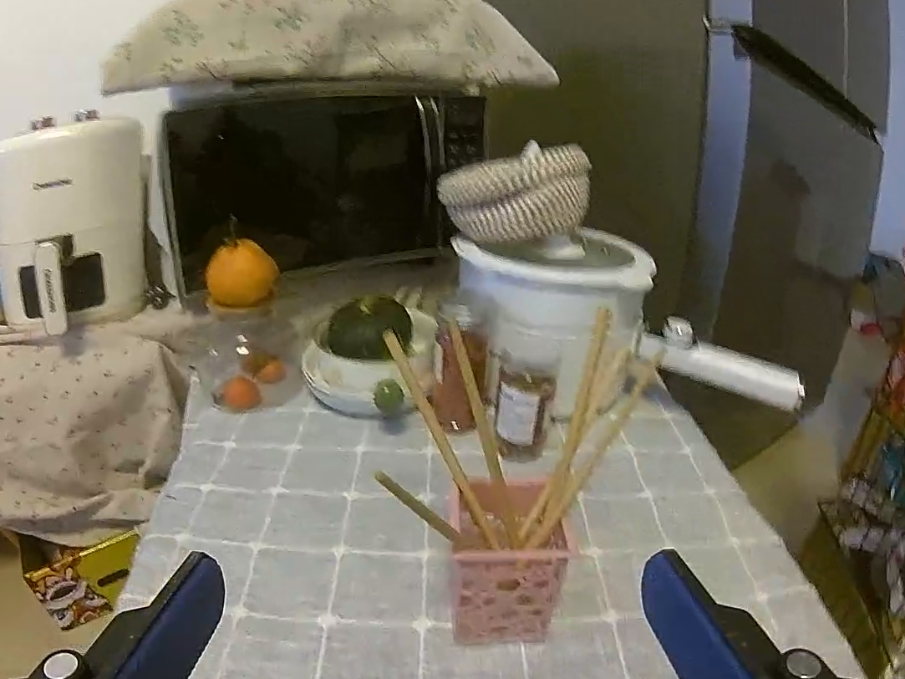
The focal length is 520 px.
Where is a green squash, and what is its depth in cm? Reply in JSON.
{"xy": [354, 334], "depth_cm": 57.2}
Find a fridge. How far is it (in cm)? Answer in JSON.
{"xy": [712, 32], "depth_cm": 46.2}
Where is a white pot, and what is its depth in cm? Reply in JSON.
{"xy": [545, 288], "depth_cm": 49.1}
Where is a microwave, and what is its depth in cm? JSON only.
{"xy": [327, 175], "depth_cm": 60.2}
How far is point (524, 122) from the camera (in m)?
0.851
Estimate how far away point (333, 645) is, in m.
0.344
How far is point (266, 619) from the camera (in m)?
0.358
